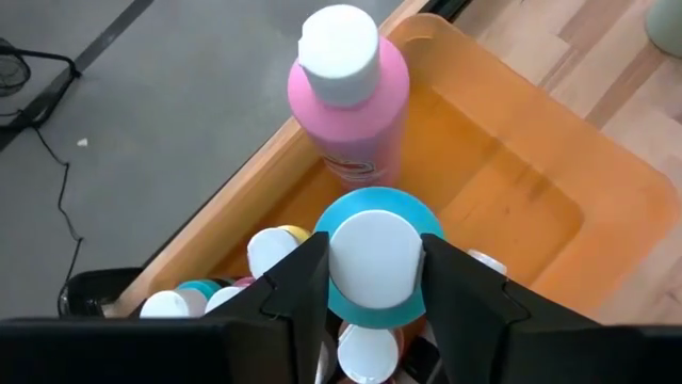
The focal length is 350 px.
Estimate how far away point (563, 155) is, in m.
0.226
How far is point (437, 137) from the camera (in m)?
0.264
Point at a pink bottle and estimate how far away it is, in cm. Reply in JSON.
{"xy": [348, 76], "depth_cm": 10.9}
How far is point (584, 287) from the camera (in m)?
0.195
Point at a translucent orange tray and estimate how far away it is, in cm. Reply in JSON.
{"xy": [544, 197], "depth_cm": 24.6}
